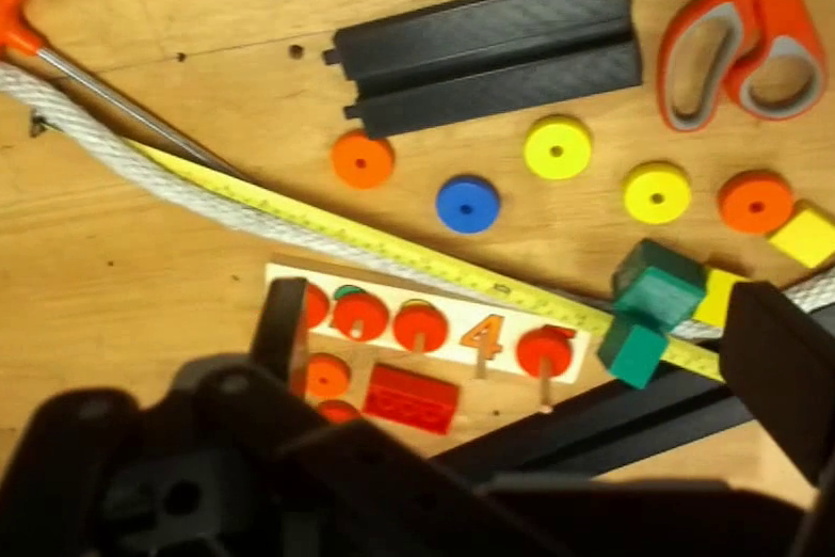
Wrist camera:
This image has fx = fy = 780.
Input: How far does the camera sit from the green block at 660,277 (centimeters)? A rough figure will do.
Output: 45 centimeters.
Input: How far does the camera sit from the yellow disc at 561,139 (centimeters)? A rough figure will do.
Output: 44 centimeters.
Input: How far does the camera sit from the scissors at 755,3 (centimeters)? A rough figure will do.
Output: 38 centimeters.
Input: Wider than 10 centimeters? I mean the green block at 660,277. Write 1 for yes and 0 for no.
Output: 0
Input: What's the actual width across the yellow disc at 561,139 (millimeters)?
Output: Something like 37 millimeters.
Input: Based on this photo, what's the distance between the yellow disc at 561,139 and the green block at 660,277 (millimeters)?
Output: Around 101 millimeters.
